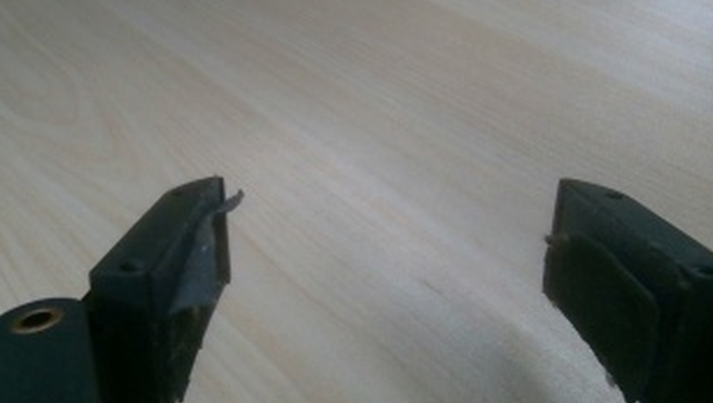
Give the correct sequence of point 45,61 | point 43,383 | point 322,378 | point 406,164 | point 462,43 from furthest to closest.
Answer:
point 45,61, point 462,43, point 406,164, point 322,378, point 43,383

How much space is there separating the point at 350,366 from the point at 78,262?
9.5 centimetres

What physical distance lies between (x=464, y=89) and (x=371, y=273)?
2.92 inches

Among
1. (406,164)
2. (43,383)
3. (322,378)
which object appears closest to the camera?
(43,383)

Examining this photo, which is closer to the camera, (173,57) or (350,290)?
(350,290)

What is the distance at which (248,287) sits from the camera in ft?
0.495

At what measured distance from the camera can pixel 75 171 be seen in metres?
0.181

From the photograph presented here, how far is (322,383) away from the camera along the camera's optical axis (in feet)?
0.444

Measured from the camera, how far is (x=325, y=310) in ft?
0.474

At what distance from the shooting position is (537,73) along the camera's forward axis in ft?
0.578

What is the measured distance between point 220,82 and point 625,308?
16.1 centimetres

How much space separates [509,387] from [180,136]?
13.5 centimetres

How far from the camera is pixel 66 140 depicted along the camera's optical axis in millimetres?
188

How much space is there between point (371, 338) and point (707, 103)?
0.423ft

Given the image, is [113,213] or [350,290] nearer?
[350,290]

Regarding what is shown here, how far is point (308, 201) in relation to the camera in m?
0.162

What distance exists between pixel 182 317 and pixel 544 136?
0.420ft

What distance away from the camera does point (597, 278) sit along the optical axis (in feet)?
0.277

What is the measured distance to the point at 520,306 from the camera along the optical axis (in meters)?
0.139

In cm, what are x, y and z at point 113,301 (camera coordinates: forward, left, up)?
(6.7, 3.2, -1.3)

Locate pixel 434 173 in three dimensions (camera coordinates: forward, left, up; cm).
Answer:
(16.2, -2.5, 0.9)

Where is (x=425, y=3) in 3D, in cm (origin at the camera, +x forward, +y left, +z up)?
(20.0, -2.8, 8.0)

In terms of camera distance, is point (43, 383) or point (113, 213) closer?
point (43, 383)
